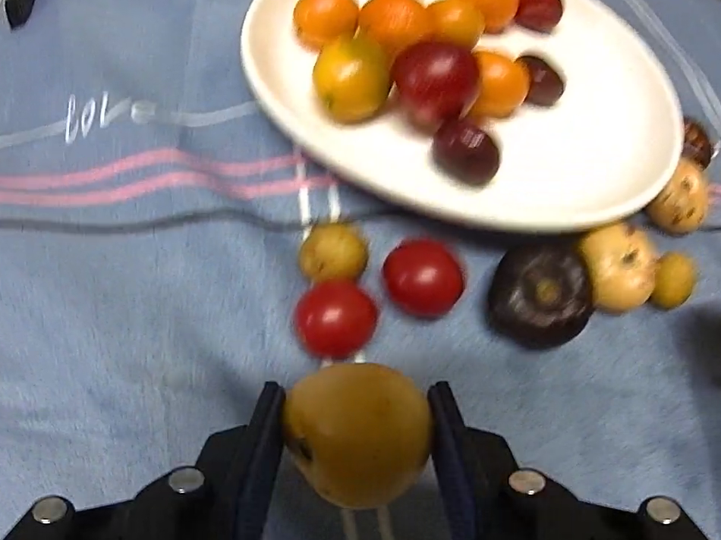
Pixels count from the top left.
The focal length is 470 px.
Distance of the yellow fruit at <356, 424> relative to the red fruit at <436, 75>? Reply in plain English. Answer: The straight-line distance between the red fruit at <436, 75> and the yellow fruit at <356, 424> is 15.3 cm.
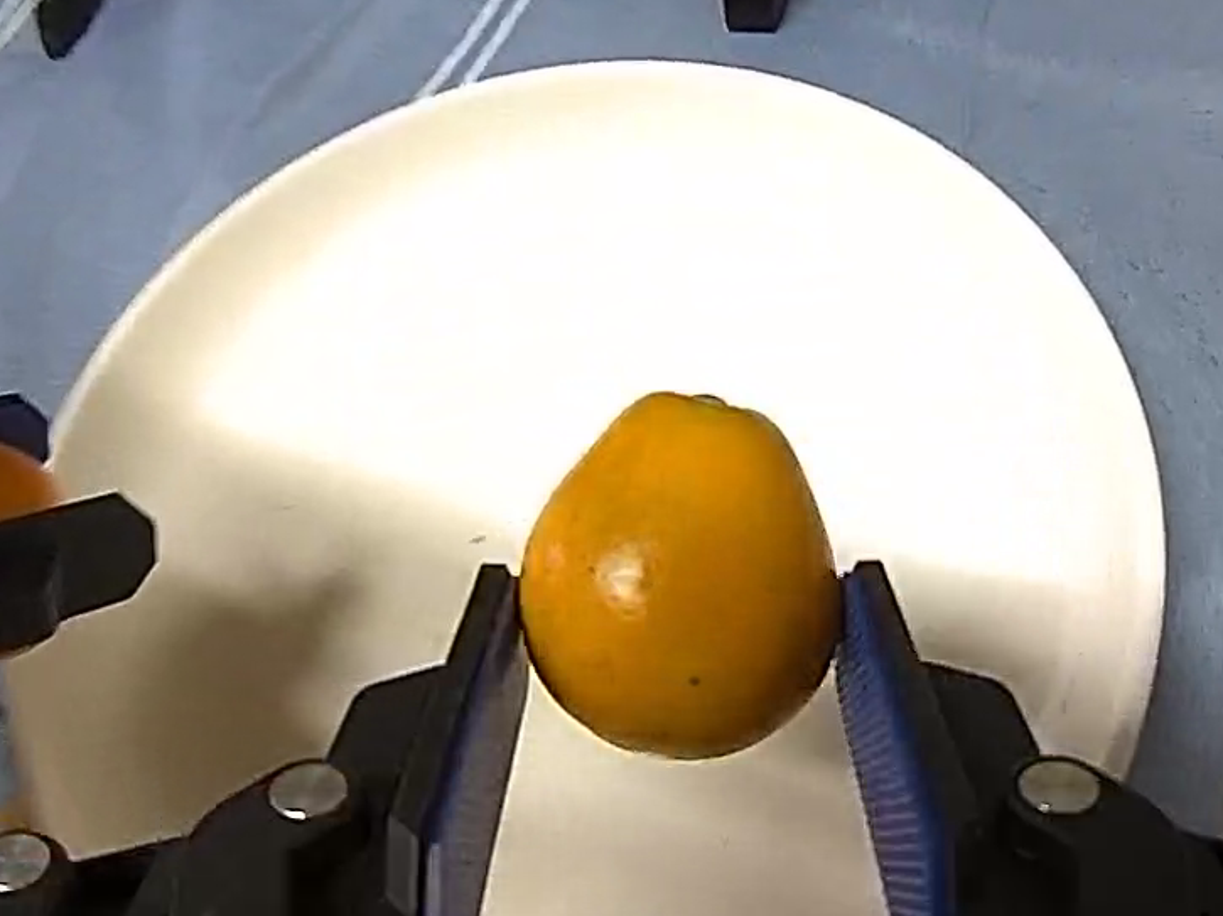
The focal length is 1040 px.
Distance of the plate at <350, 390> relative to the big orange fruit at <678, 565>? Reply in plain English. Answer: The straight-line distance between the big orange fruit at <678, 565> and the plate at <350, 390> is 17.3 cm.
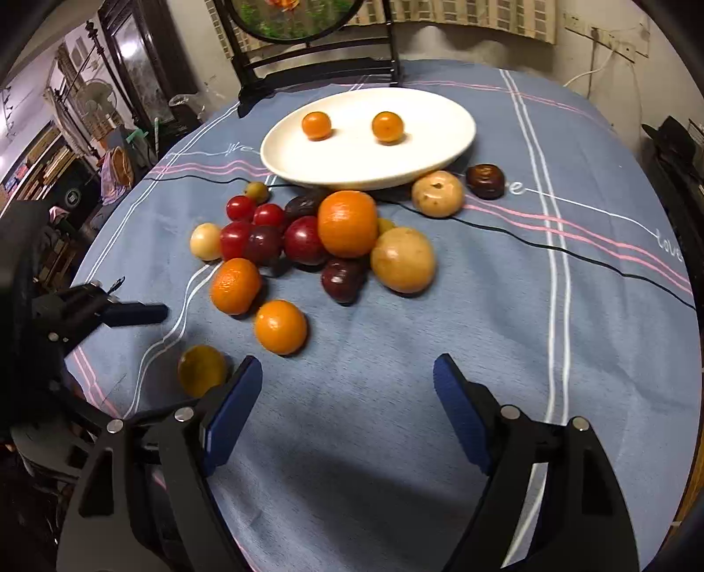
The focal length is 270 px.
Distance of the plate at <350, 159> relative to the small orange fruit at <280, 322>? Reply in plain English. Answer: The straight-line distance between the small orange fruit at <280, 322> and the plate at <350, 159> is 20.3 cm.
